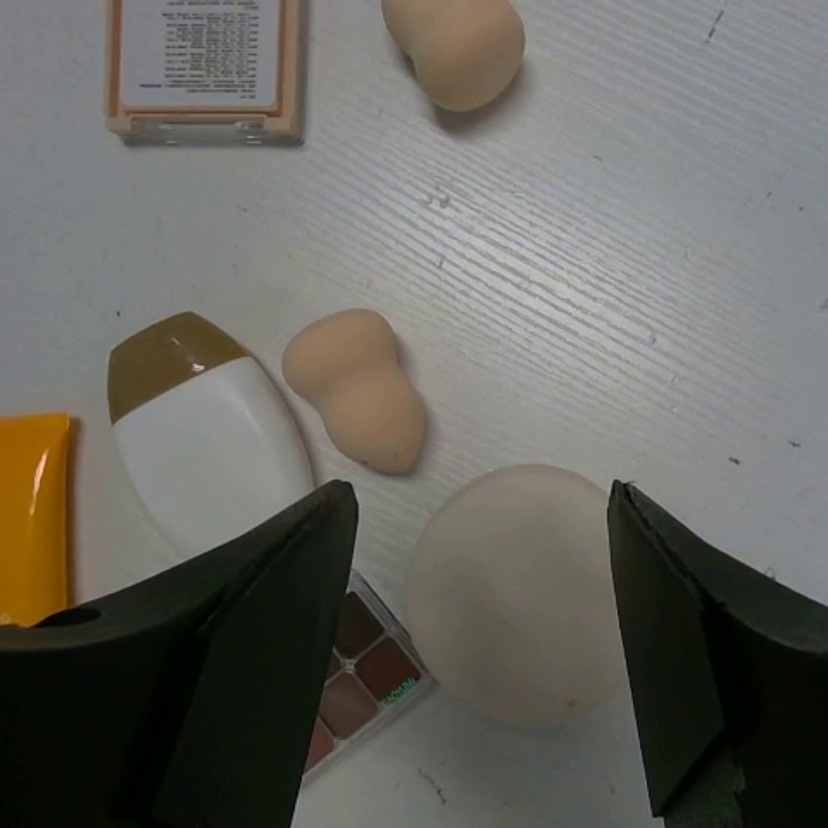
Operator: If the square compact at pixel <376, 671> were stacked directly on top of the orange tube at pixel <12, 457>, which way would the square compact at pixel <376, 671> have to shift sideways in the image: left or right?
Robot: left
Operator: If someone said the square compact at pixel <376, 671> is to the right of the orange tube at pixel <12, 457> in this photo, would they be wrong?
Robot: no
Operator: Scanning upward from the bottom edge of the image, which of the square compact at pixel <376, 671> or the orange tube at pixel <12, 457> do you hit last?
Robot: the orange tube
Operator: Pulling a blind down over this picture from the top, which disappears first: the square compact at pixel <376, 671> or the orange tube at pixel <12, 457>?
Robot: the orange tube
